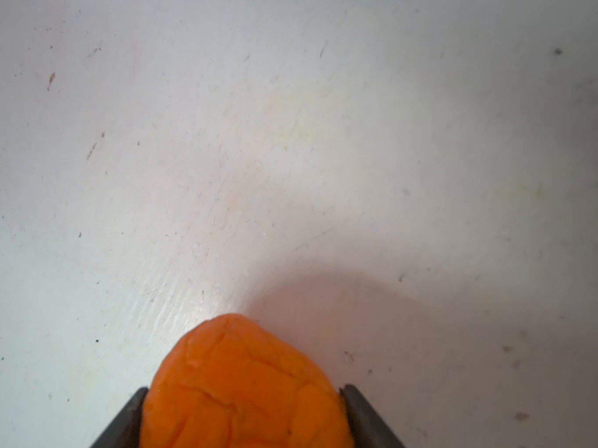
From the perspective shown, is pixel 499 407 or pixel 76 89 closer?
pixel 499 407

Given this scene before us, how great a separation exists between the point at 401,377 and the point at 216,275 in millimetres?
82

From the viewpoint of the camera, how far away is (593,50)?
0.374ft

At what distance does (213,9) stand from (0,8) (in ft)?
0.544

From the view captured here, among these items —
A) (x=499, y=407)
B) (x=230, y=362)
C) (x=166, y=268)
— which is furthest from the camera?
(x=166, y=268)

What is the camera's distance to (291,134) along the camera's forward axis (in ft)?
0.418

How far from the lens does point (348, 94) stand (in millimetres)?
125

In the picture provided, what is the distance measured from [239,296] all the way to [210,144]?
6.7 cm

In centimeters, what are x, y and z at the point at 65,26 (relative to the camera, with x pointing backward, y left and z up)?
(-15.7, 13.8, 11.0)

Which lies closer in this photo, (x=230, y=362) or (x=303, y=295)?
(x=230, y=362)

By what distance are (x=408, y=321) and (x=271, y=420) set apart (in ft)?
0.220

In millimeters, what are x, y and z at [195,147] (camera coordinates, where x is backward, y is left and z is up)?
(-135, 49, 34)

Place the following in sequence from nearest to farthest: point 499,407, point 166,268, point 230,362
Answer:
1. point 230,362
2. point 499,407
3. point 166,268

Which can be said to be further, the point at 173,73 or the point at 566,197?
the point at 173,73

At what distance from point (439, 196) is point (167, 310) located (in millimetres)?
123

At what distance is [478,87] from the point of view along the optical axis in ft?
0.387

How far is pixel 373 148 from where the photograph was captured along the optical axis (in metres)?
0.122

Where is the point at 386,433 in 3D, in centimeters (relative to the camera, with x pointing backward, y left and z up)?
(-7.5, -2.1, -4.8)

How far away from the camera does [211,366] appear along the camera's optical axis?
70mm

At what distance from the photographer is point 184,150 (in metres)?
0.136

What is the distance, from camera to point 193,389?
6.6 centimetres

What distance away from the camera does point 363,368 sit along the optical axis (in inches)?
4.62

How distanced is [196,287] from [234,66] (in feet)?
0.317
